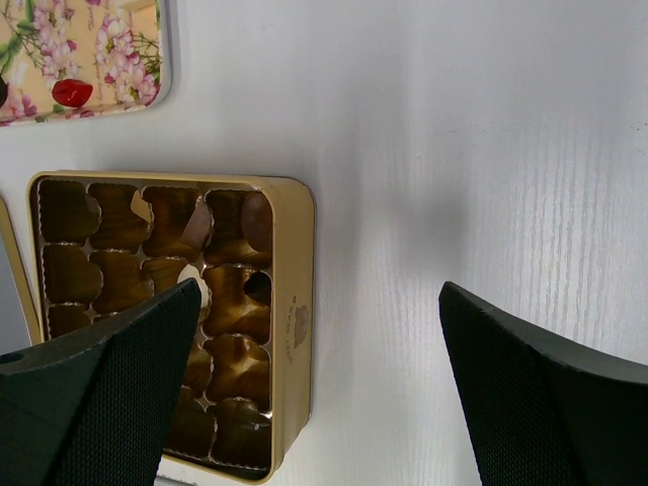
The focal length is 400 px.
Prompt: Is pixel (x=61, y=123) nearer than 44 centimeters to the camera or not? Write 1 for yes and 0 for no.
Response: 1

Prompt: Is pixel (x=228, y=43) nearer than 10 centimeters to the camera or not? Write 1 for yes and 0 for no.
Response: 0

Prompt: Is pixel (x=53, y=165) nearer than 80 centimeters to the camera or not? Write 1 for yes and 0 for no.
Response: 1

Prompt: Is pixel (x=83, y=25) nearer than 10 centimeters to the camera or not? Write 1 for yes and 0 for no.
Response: 0

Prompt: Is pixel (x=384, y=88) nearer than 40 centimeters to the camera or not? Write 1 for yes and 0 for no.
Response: 1

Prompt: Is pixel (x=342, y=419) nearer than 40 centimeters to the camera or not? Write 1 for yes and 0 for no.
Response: 1

